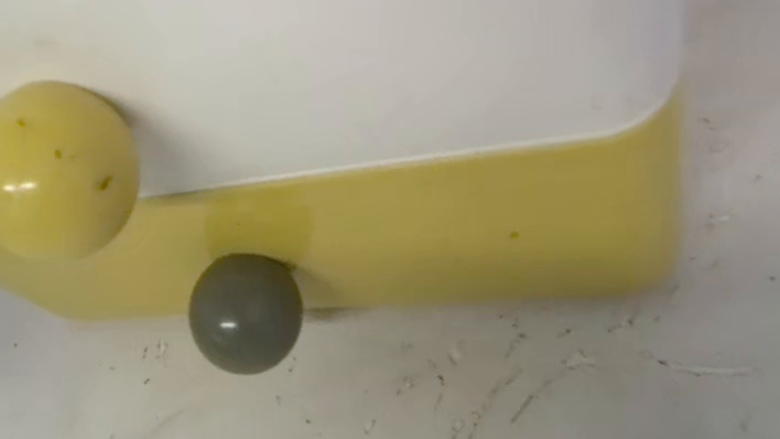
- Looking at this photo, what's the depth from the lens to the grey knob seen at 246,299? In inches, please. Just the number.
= 7.0
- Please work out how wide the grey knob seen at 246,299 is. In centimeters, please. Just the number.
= 2.8
